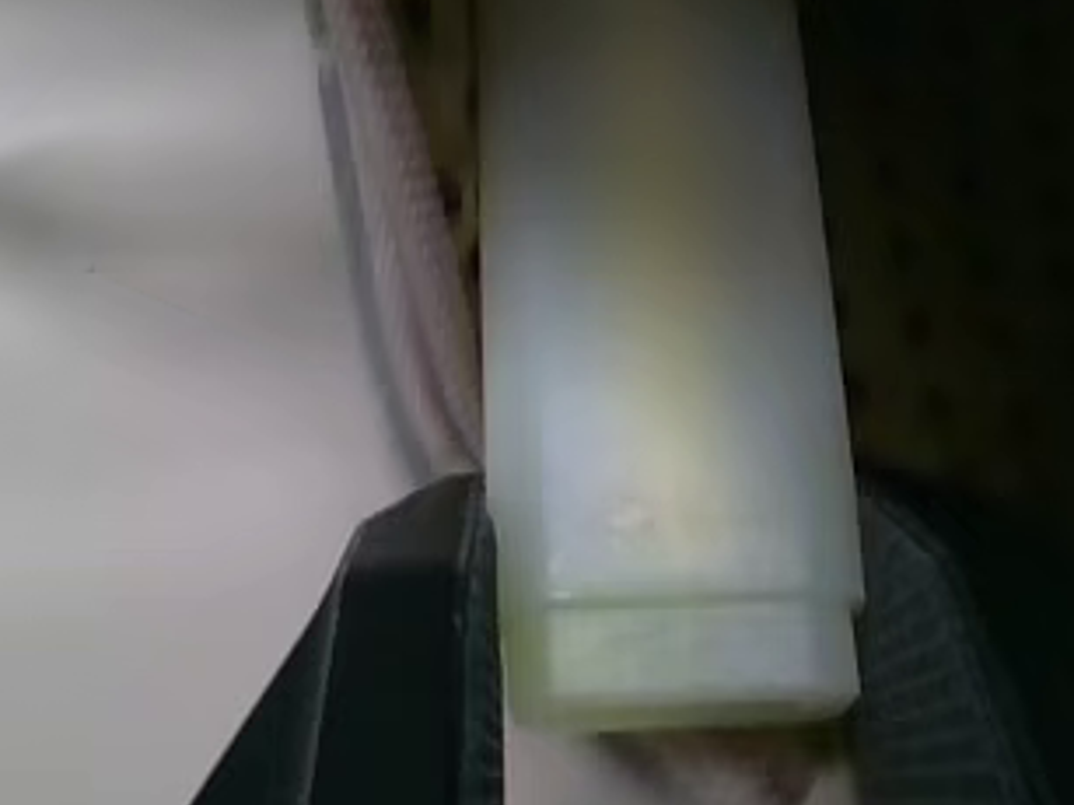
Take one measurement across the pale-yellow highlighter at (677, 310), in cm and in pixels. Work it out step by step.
Actual size ≈ 2.3 cm
Edge pixels: (480, 320), (829, 303)
Size in pixels = √((829 − 480)² + (320 − 303)²) = 349 px
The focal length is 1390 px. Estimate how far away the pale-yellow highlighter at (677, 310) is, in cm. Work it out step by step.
Distance from the camera = focal length × actual size ÷ size in pixels = 1390 × 2.3 ÷ 349 = 9.2 cm
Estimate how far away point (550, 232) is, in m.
0.091
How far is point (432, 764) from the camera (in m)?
0.066
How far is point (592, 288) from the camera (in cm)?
8.8
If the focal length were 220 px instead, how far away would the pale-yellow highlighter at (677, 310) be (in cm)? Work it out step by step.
Distance from the camera = focal length × actual size ÷ size in pixels = 220 × 2.3 ÷ 349 = 1.4 cm
